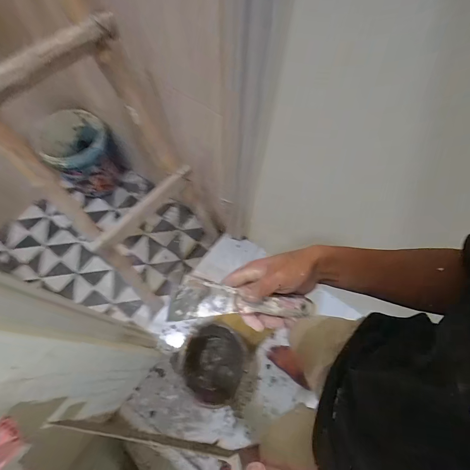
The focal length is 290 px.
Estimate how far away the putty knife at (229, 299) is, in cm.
38.4
